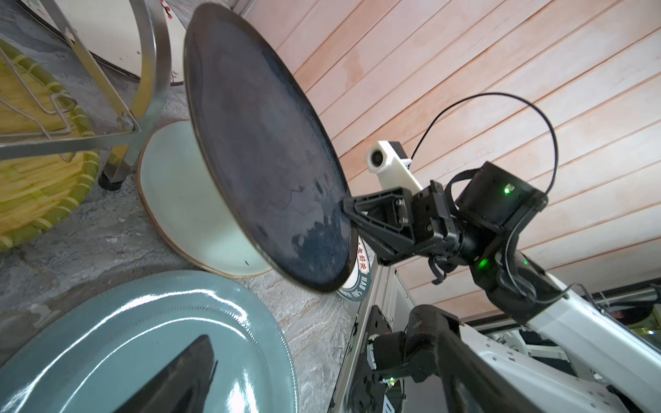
(1) To center the gripper's aim on the dish rack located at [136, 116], which vertical direction in the camera picture?
Solution: Up
(2) If the gripper moves 80mm in the direction it points, is it still short of the grey-blue plate located at [95, 356], or not?
Solution: No
(3) If I want the fingers aimed exactly at the black plate located at [272, 159], how do I shift them without going forward? (Unit: millimeters)
Solution: 31mm left and 49mm up
(4) tcp to the black plate located at [272, 159] along the approach axis, how far
(Unit: millimeters)
Solution: 87mm
